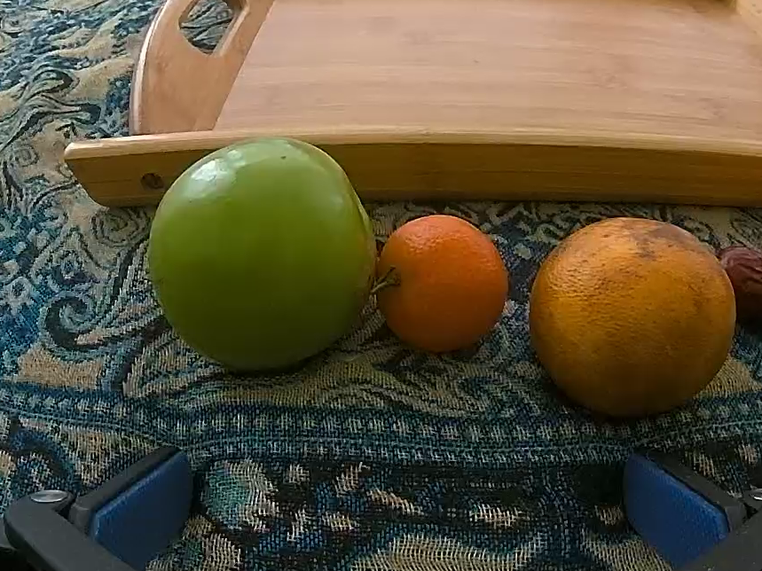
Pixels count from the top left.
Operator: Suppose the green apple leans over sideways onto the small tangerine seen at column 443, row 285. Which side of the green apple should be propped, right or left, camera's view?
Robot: Right.
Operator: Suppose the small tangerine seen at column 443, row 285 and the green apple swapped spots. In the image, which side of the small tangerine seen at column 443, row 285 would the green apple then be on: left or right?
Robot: Right.
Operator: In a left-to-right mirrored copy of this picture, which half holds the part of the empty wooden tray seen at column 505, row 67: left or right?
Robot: Left.
